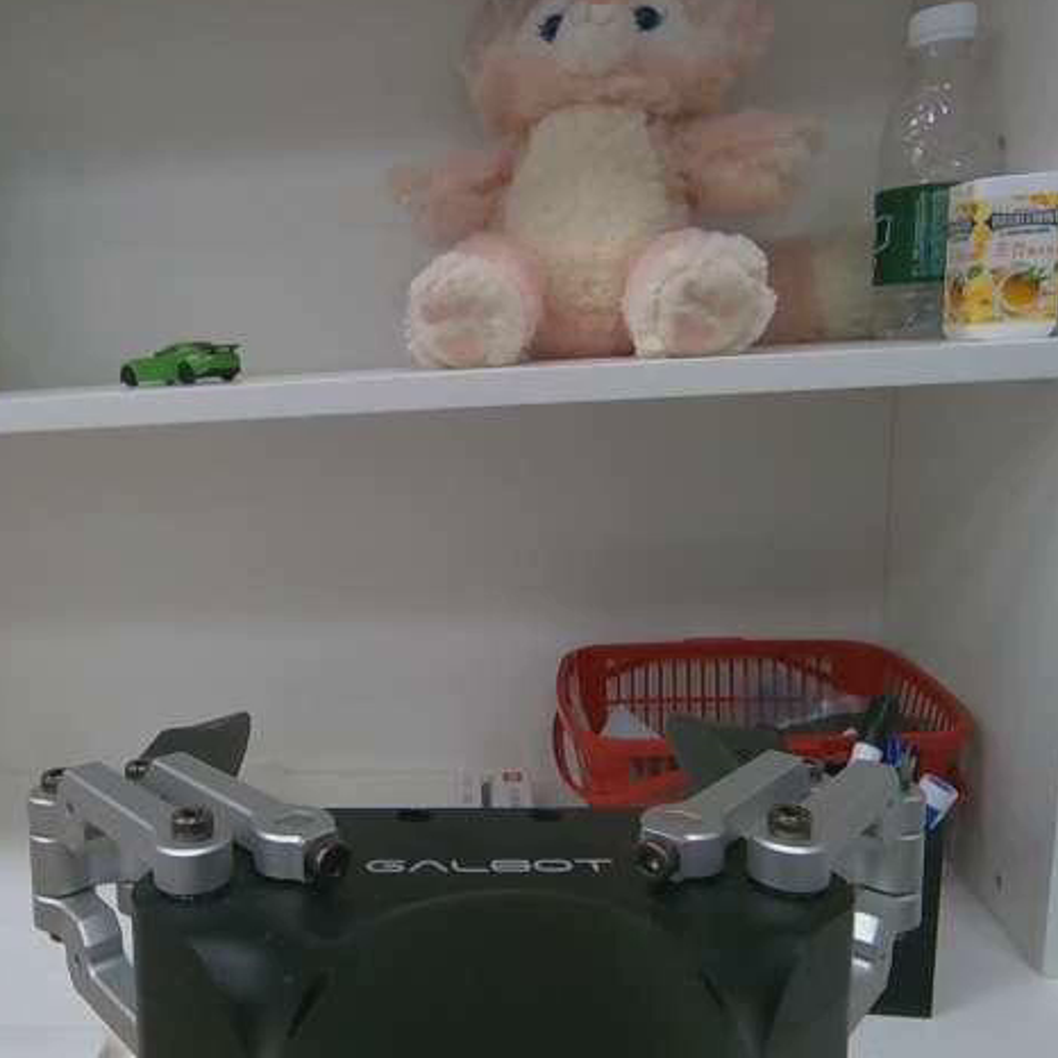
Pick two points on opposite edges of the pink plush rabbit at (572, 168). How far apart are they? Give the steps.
True span ≈ 21.4 cm
Opposite edges: (439, 168), (798, 168)
Apparent span = 798 − 439 = 359 px
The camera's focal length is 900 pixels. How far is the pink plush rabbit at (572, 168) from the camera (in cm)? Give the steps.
Distance from the camera = focal length × true span / apparent span = 900 × 21.4 / 359 = 53.6 cm
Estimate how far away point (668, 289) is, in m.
0.45
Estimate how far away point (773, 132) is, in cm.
50.9
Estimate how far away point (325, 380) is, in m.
0.47
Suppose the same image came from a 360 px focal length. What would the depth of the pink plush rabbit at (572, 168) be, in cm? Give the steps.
Distance from the camera = focal length × true span / apparent span = 360 × 21.4 / 359 = 21.5 cm
